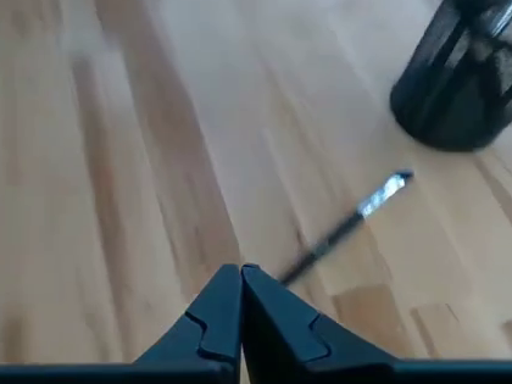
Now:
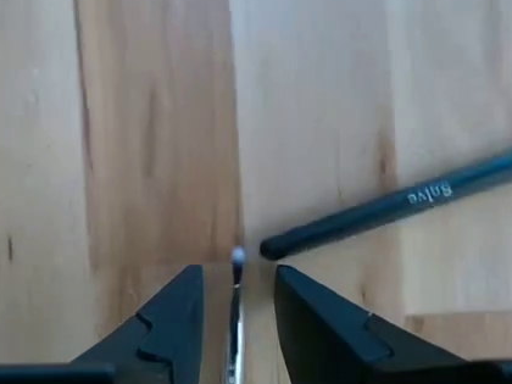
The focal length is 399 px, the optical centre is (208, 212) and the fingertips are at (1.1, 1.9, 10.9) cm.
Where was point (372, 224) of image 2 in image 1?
[302, 266]
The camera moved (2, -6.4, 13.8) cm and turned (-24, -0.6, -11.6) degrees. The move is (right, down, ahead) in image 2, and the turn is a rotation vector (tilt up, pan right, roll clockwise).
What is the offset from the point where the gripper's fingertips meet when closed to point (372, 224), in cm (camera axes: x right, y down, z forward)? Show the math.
In image 1: (302, 266)
Lens distortion: small
Corrected for the turn = (302, 266) rotated by (24, 0.6, 11.6) degrees = (313, 116)
Disparity in y = 116 − 224 = -108 px
Pixels from centre = 116 − 212 = -96 px
Depth = (focal length × move down − pixels from centre × move ahead) / disparity = (399 × (-6.4) − (-96) × 13.8) / (-108) = (-2553.6 − (-1324.8)) / (-108) = -1228.8 / (-108) = 11.4 cm
Right of the camera = (x − centre x) × depth / focal length = (372 − 208) × 11.4 / 399 = 4.7 cm
Down from the camera = (y − centre y) × depth / focal length = (224 − 212) × 11.4 / 399 = 0.3 cm
From the fingertips = (right, down, depth) − fingertips = (4.7, 0.3, 11.4) − (1.1, 1.9, 10.9) = (3.6, -1.6, 0.5) cm
Would the fingertips close on that exact spot? maybe
